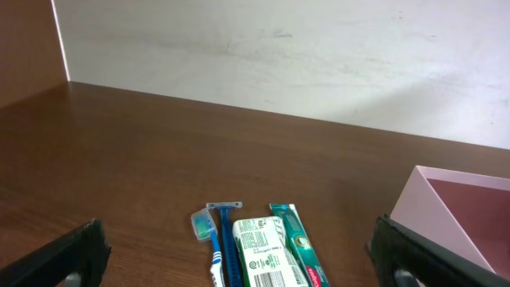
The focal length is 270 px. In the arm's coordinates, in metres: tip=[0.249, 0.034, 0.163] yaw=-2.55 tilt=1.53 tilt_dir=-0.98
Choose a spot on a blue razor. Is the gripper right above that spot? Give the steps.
Blue razor: pixel (225, 207)
Going straight down, the gripper lands: below the image
Offset right in the image ≈ -0.003 m
Offset up in the image ≈ 0.193 m
Image right, in the arm's axes = (cos(yaw), sin(yaw)) = (cos(-2.55), sin(-2.55)) = (-0.830, -0.558)
Image up, in the arm's axes = (-sin(yaw), cos(yaw)) = (0.558, -0.830)
Move = offset right × image right + offset up × image up = -0.003 × (-0.830, -0.558) + 0.193 × (0.558, -0.830) = (0.110, -0.159) m
New position = tip + move = (0.249, 0.034) + (0.110, -0.159) = (0.359, -0.125) m
Distance to move = √(0.110² + (-0.159)²) = 0.193 m
Lined up (within 0.02 m)? 0.193 ≥ 0.02, so no
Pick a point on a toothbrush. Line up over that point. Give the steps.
Toothbrush: pixel (204, 226)
Going straight down, the gripper lands: below the image
Offset right in the image ≈ -0.025 m
Offset up in the image ≈ 0.157 m
Image right, in the arm's axes = (cos(yaw), sin(yaw)) = (cos(-2.55), sin(-2.55)) = (-0.830, -0.558)
Image up, in the arm's axes = (-sin(yaw), cos(yaw)) = (0.558, -0.830)
Move = offset right × image right + offset up × image up = -0.025 × (-0.830, -0.558) + 0.157 × (0.558, -0.830) = (0.108, -0.116) m
New position = tip + move = (0.249, 0.034) + (0.108, -0.116) = (0.357, -0.082) m
Distance to move = √(0.108² + (-0.116)²) = 0.158 m
Lined up already (within 0.02 m)? 0.158 ≥ 0.02, so no
